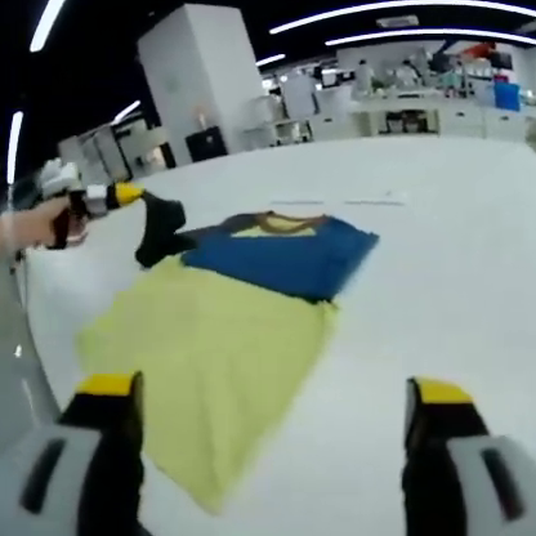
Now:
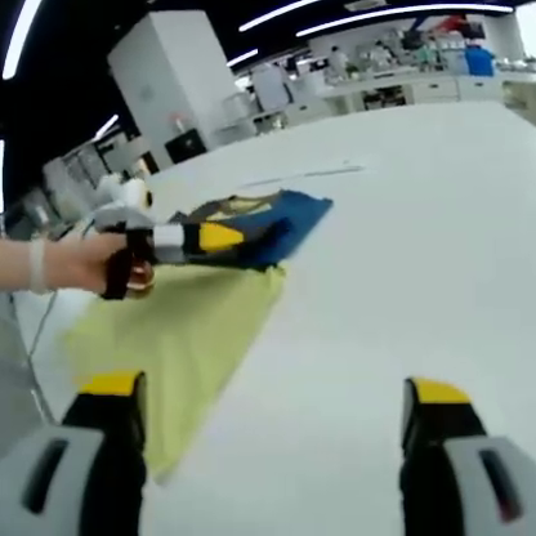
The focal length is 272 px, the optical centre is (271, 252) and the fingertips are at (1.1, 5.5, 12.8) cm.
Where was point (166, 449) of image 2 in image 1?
[218, 479]
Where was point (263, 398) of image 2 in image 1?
[321, 435]
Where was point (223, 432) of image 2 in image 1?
[276, 466]
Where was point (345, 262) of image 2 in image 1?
[396, 304]
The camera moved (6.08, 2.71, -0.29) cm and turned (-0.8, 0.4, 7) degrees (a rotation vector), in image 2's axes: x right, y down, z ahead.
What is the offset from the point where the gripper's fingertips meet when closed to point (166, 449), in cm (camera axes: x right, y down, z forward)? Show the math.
Same point in image 1: (218, 479)
Lens distortion: too large to triangulate
Depth by eye ≈ 16.1 cm
Right of the camera ≈ -8.3 cm
Down from the camera ≈ 15.5 cm
Offset = (right, down, depth) - fingertips = (-8.3, 15.5, 16.1) - (1.1, 5.5, 12.8) = (-9.4, 10.0, 3.3) cm
Is that point where the fingertips would close? no
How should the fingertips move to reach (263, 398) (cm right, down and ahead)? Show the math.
Same point in image 1: (321, 435)
Lens distortion: too large to triangulate
Depth by eye ≈ 18.0 cm
Right of the camera ≈ -0.6 cm
Down from the camera ≈ 10.8 cm
Offset = (right, down, depth) - fingertips = (-0.6, 10.8, 18.0) - (1.1, 5.5, 12.8) = (-1.7, 5.3, 5.2) cm
Is that point where the fingertips would close? no
